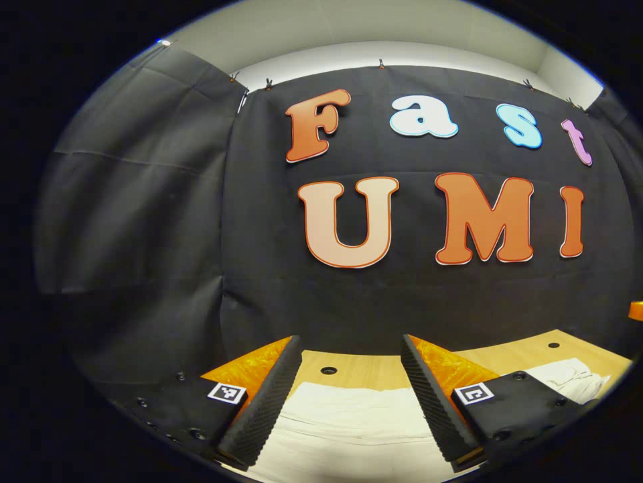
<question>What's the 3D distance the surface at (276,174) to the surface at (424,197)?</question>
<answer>Approximately 53 centimetres</answer>
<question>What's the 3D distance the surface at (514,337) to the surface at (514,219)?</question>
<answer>Approximately 51 centimetres</answer>
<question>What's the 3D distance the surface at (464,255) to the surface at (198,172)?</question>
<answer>Approximately 95 centimetres</answer>
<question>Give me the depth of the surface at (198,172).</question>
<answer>Approximately 65 centimetres</answer>
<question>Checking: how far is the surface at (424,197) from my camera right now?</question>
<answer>Approximately 59 centimetres</answer>
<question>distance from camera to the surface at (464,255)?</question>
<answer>Approximately 55 centimetres</answer>
